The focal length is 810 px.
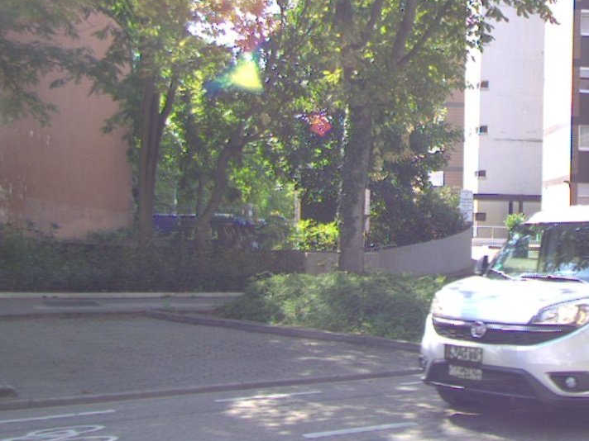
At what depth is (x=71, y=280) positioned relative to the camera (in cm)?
1654

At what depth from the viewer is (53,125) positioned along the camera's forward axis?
3187 centimetres

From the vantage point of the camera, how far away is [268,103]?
18.7 m

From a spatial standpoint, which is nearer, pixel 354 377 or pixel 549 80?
pixel 354 377

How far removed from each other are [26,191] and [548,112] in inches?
1045

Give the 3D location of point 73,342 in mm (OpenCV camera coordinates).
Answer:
(-2714, 1471, 10623)

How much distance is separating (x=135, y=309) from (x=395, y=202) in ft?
46.6

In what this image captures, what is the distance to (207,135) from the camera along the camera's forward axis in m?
23.0

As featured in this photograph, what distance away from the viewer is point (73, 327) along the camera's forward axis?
1204 cm

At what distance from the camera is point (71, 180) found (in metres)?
34.1

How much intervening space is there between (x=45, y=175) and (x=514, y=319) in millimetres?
27327

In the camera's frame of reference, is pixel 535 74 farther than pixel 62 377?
Yes

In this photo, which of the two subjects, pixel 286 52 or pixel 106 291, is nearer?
pixel 106 291

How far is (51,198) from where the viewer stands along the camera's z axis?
31923 mm

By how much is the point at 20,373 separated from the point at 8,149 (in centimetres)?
2047

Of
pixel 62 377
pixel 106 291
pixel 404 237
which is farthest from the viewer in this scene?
pixel 404 237

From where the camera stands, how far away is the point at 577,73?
44005 mm

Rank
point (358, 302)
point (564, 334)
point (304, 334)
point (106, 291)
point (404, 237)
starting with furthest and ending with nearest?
point (404, 237) → point (106, 291) → point (358, 302) → point (304, 334) → point (564, 334)

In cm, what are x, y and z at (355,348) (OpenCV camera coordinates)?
(78, 154, 1015)

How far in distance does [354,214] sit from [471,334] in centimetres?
707

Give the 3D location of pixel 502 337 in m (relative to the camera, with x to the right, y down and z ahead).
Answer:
(1.63, 0.88, 6.21)

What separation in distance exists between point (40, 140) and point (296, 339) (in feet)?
73.3

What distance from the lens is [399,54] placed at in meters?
12.9
